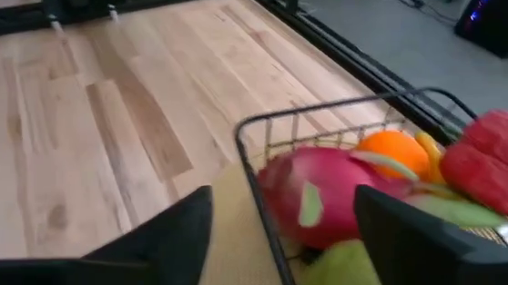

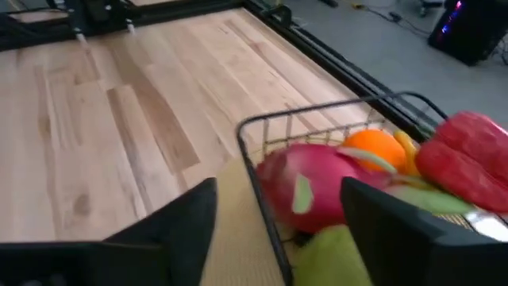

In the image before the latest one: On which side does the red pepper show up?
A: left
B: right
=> B
